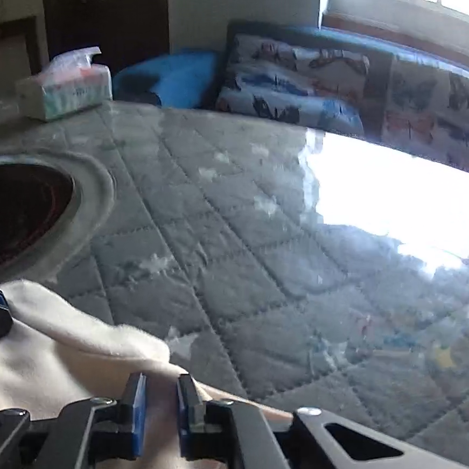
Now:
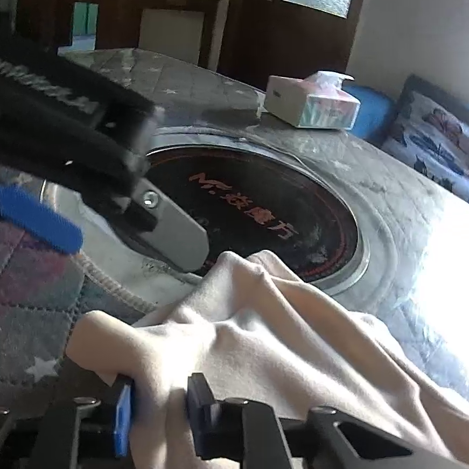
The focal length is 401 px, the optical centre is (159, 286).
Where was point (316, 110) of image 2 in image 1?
[59, 96]
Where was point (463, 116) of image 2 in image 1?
[295, 40]
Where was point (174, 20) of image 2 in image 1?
[1, 51]
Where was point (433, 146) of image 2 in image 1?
[269, 79]
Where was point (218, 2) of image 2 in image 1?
[35, 19]
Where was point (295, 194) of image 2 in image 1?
[14, 188]
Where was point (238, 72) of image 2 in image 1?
hidden
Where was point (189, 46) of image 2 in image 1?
[21, 68]
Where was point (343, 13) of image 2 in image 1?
out of view
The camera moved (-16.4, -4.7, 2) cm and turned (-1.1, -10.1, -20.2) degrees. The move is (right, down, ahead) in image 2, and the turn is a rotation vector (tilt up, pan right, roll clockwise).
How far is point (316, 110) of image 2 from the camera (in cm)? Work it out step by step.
Same point in image 1: (59, 96)
Lens distortion: too large to triangulate
Depth by eye ≈ 47.9 cm
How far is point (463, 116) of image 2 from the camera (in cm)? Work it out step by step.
Same point in image 1: (295, 40)
Lens distortion: too large to triangulate
Depth by eye ≈ 123.9 cm
